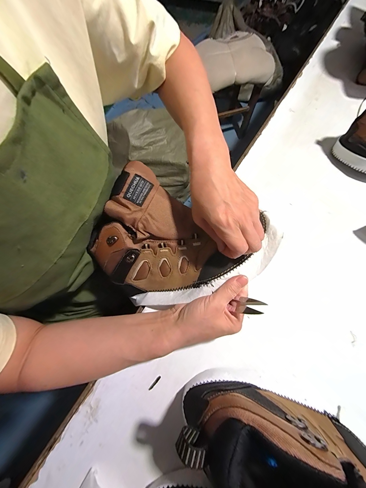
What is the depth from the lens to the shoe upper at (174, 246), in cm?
29.1
